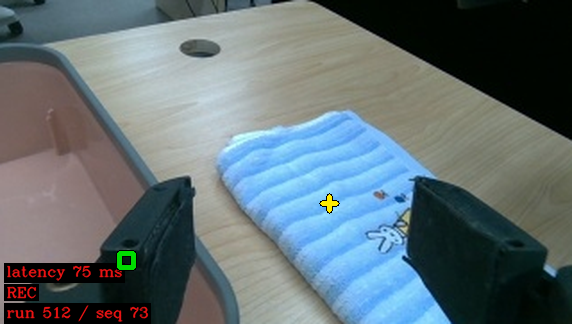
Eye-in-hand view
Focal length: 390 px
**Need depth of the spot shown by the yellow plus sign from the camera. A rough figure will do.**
~29 centimetres.

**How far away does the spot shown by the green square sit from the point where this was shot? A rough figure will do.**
~7 centimetres.

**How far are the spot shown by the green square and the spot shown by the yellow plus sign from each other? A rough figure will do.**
~23 centimetres.

